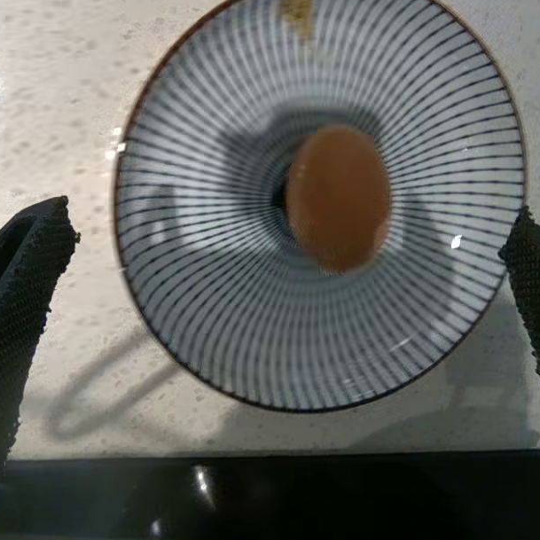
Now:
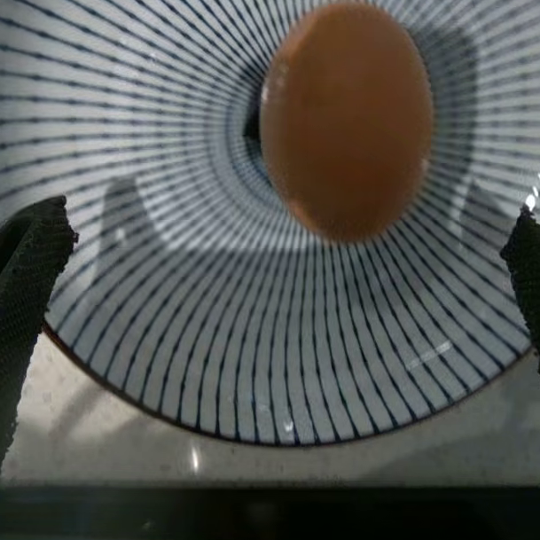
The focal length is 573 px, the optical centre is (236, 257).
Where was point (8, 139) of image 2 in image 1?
[134, 211]
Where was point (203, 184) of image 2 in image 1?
[245, 236]
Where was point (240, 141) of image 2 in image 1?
[269, 208]
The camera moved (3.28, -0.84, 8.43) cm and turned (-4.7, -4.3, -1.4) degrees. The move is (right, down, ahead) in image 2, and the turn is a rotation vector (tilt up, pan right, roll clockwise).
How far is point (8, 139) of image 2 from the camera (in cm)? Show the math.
Match in image 1: (134, 211)
Lens distortion: small
With the camera's turn undone = (134, 211) rotated by (4.7, 4.3, 1.4) degrees = (179, 162)
Disparity in x = 179 - 8 = 171 px
Pixels from centre = 179 - 236 = -57 px
Depth = (focal length * move right - pixels from centre * move ahead) / disparity = (573 * 3.28 - (-57) * 8.43) / 171 = (1879.44 - (-480.51)) / 171 = 2359.95 / 171 = 13.8 cm
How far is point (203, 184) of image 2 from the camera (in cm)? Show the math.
Match in image 1: (245, 236)
Lens distortion: small
With the camera's turn undone = (245, 236) rotated by (4.7, 4.3, 1.4) degrees = (289, 189)
Disparity in x = 289 - 203 = 86 px
Pixels from centre = 289 - 236 = 53 px
Depth = (focal length * move right - pixels from centre * move ahead) / disparity = (573 * 3.28 - 53 * 8.43) / 86 = (1879.44 - 446.79) / 86 = 1432.65 / 86 = 16.7 cm
